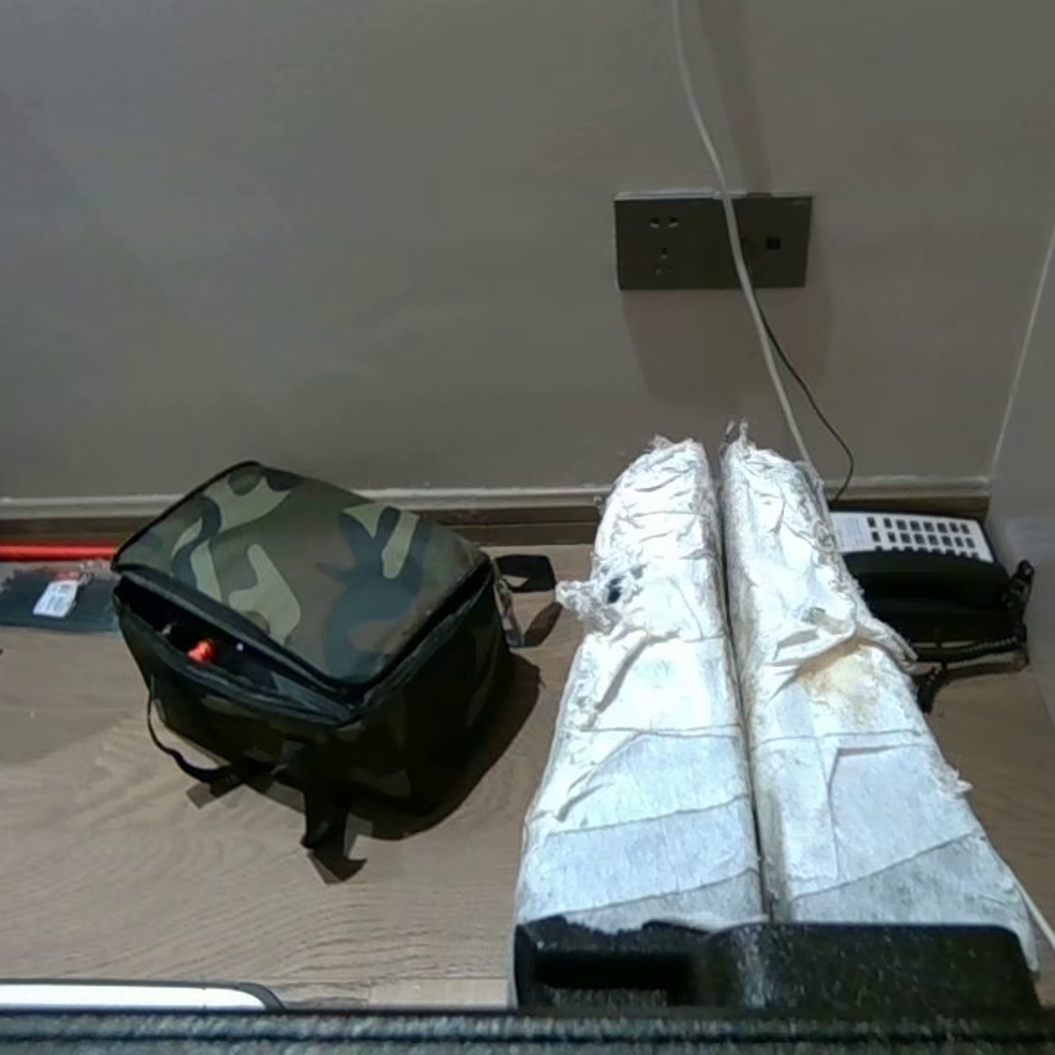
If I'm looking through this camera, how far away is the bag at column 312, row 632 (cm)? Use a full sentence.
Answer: The range from the camera to the bag at column 312, row 632 is 77.9 cm.
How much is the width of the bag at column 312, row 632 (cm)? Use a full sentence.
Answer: The width of the bag at column 312, row 632 is 36.0 cm.
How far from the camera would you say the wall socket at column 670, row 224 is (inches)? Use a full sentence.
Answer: Seen from the camera, the wall socket at column 670, row 224 lies at a depth of 32.9 in.
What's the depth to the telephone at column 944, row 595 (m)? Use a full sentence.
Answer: The z-distance from the camera to the telephone at column 944, row 595 is 0.939 m.
